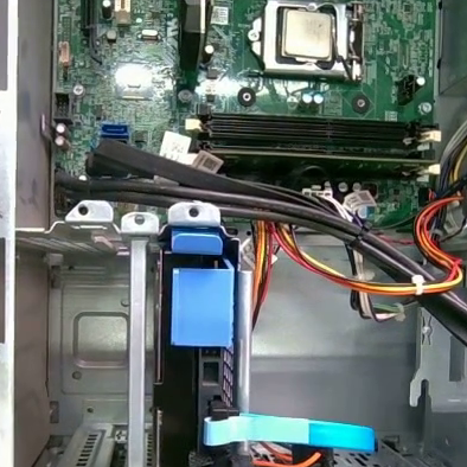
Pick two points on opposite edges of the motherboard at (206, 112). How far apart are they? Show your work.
Physical span ≈ 24.4 cm
Opposite edges: (53, 112), (433, 112)
Span in pixels = 433 - 53 = 380 px
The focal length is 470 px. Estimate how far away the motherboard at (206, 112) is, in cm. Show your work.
Depth = focal length × physical span / span in pixels = 470 × 24.4 / 380 = 30.2 cm
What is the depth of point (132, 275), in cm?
15.8
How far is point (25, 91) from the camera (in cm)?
23.2
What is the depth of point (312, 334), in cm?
32.1
